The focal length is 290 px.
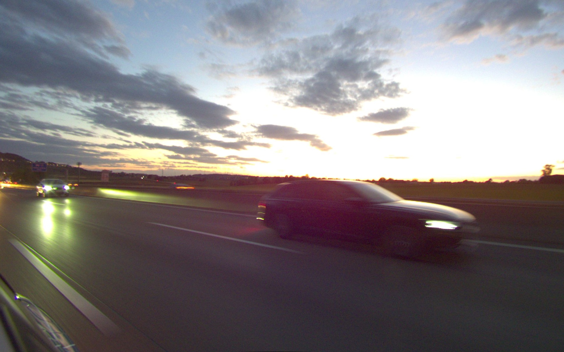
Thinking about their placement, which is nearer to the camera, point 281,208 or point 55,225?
point 281,208

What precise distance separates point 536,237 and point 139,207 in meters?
16.8

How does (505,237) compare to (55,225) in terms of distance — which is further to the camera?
(55,225)

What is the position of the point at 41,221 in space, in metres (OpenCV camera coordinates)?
(-8.69, 1.67, 10.81)

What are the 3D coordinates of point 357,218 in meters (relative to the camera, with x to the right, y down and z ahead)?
(1.84, 0.99, 6.77)

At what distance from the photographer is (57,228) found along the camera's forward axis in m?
9.29

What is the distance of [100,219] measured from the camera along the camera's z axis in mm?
11223

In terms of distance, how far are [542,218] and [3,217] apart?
1826cm

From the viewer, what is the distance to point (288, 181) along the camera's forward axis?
8858mm

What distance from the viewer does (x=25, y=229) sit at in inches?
354

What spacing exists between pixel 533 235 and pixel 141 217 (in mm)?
12573

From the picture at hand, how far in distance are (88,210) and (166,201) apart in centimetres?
423

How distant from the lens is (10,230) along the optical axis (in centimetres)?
878

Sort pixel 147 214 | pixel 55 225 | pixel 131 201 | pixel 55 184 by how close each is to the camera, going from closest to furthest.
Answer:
pixel 55 225 < pixel 147 214 < pixel 131 201 < pixel 55 184

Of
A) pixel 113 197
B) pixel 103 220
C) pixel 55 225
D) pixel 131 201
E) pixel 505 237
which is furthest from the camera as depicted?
pixel 113 197

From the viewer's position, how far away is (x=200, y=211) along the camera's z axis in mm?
14137

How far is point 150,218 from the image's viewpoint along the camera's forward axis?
11618 mm

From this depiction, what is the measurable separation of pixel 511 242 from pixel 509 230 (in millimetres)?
615

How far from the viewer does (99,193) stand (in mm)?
26640

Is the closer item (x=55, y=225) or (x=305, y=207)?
(x=305, y=207)

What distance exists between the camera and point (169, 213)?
13.2 metres

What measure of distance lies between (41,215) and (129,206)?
4.32 meters

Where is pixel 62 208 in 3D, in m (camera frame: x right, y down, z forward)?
(-11.69, 1.78, 15.94)
